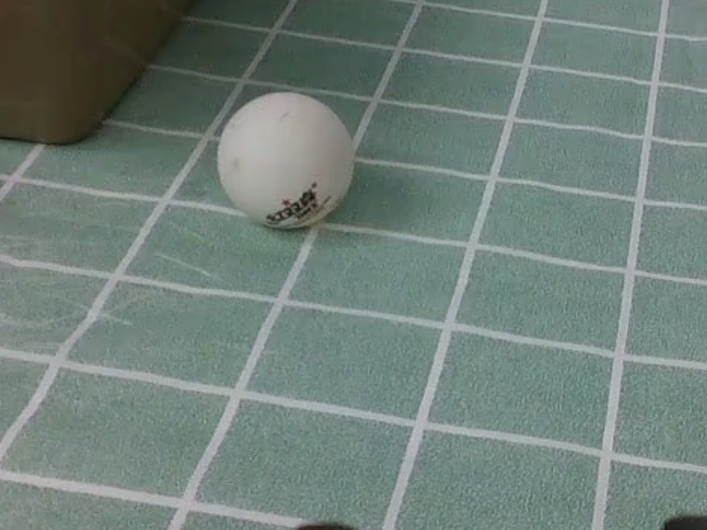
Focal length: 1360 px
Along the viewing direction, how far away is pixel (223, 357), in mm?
368 millimetres

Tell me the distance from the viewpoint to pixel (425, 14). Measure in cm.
53.8 centimetres

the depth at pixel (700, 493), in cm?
32.9 centimetres

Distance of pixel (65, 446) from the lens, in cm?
34.1 centimetres

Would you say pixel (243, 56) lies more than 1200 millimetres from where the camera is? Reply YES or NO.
NO

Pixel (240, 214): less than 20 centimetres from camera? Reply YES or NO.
NO

